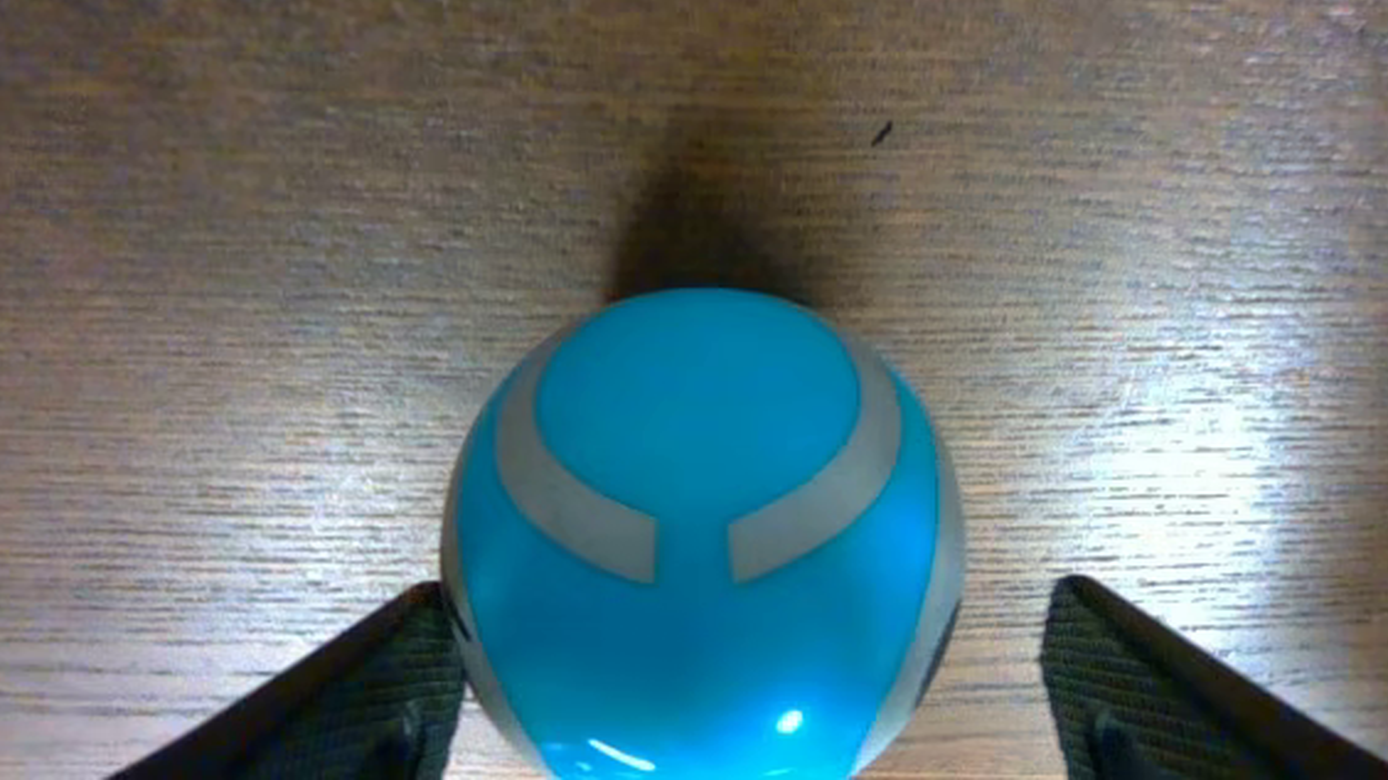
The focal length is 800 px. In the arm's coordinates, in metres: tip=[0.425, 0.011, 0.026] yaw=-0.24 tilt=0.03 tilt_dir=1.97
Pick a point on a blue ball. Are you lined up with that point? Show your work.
Blue ball: at (705, 535)
Spot straight below the gripper: (760, 449)
Gap right in the image ~ -0.004 m
Gap up in the image ~ 0.022 m, ignoring height (the point only appears below the landing spot because of the viewpoint)
Image right, in the arm's axes = (cos(yaw), sin(yaw)) = (cos(-0.24), sin(-0.24)) = (0.971, -0.238)
Image up, in the arm's axes = (-sin(yaw), cos(yaw)) = (0.238, 0.971)
Move = gap right * image right + gap up * image up = -0.004 * (0.971, -0.238) + 0.022 * (0.238, 0.971) = (0.001, 0.022) m
Target = tip + move = (0.425, 0.011) + (0.001, 0.022) = (0.426, 0.033) m
Length of the move = sqrt(0.001**2 + 0.022**2) = 0.022 m
Lined up (within 0.02 m)? 0.022 >= 0.02, so no
